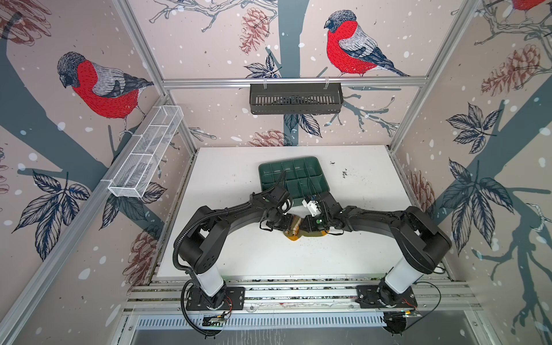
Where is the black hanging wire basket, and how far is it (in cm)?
(264, 99), 95.2 cm
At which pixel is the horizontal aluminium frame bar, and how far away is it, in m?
(390, 81), 0.932 m
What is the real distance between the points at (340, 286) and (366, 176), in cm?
55.7
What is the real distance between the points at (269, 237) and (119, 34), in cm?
92.8
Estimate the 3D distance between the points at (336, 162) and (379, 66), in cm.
50.0
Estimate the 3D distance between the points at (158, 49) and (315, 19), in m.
0.637
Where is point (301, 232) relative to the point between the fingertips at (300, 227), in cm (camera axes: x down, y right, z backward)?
1.7, 0.3, 1.6
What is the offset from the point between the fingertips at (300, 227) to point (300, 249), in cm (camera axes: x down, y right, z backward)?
8.3, 0.0, 3.0
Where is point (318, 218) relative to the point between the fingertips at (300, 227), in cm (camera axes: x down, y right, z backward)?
-6.2, 6.1, 10.1
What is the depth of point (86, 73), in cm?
61.1
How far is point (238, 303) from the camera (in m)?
0.732
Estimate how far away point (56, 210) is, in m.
0.528
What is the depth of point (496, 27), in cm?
64.4
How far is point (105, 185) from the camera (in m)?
0.630
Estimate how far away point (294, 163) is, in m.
1.066
